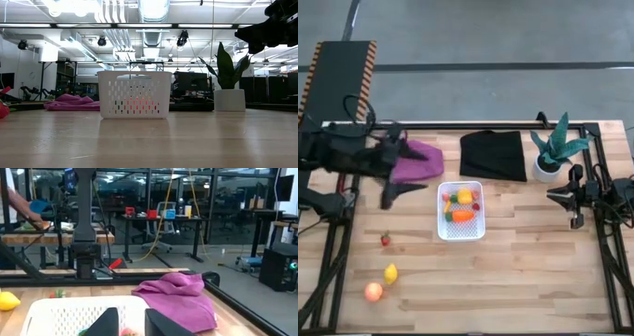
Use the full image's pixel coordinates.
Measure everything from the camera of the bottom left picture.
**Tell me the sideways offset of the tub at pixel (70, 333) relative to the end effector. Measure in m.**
left 0.091 meters

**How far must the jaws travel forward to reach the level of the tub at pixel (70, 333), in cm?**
29.6 centimeters

